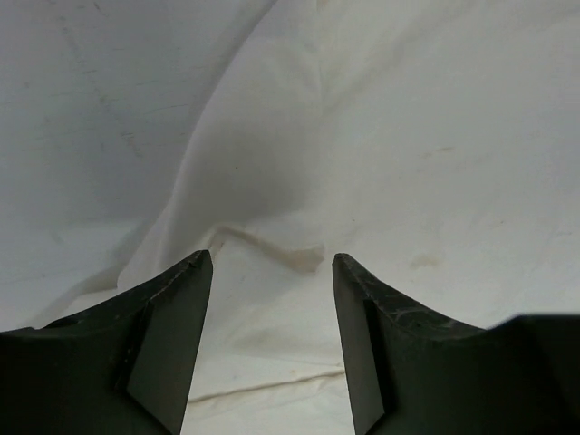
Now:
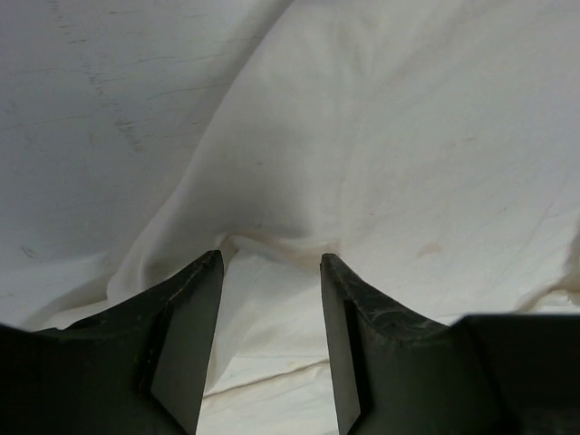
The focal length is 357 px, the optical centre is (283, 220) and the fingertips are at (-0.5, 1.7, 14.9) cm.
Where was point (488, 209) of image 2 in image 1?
[482, 222]
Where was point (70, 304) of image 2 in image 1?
[89, 289]
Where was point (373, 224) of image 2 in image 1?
[357, 230]
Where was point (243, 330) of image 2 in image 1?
[239, 328]
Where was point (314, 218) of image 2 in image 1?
[297, 222]
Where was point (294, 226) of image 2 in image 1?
[278, 228]
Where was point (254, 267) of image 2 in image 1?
[244, 267]
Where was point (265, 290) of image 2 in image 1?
[257, 289]
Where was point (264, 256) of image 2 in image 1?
[253, 256]
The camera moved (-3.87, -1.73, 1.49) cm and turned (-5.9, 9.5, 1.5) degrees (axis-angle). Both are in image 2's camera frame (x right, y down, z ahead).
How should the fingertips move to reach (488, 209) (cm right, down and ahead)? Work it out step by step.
Match in image 1: (482, 222)
Lens distortion: small
Corrected for the turn = (482, 222) rotated by (5.9, -9.5, -1.5) degrees = (411, 182)
Disparity in x = 411 − 488 = -77 px
Pixels from centre = 411 − 283 = 128 px
Depth = (focal length × move right − pixels from centre × move ahead) / disparity = (357 × (-3.87) − 128 × 1.49) / (-77) = (-1381.59 − 190.72) / (-77) = -1572.31 / (-77) = 20.4 cm
Right of the camera ≈ 11.9 cm
Down from the camera ≈ -0.6 cm
From the fingertips = (right, down, depth) − fingertips = (11.9, -0.6, 20.4) − (-0.5, 1.7, 14.9) = (12.4, -2.3, 5.5) cm
Is that point where the fingertips would close? no
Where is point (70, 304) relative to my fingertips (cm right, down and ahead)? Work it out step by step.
Match in image 1: (89, 289)
Lens distortion: small
Corrected for the turn = (89, 289) rotated by (5.9, -9.5, -1.5) degrees = (10, 263)
Disparity in x = 10 − 70 = -60 px
Pixels from centre = 10 − 283 = -273 px
Depth = (focal length × move right − pixels from centre × move ahead) / disparity = (357 × (-3.87) − (-273) × 1.49) / (-60) = (-1381.59 − (-406.77)) / (-60) = -974.82 / (-60) = 16.2 cm
Right of the camera ≈ -9.8 cm
Down from the camera ≈ 3.9 cm
From the fingertips = (right, down, depth) − fingertips = (-9.8, 3.9, 16.2) − (-0.5, 1.7, 14.9) = (-9.3, 2.2, 1.3) cm
Is that point where the fingertips would close? no
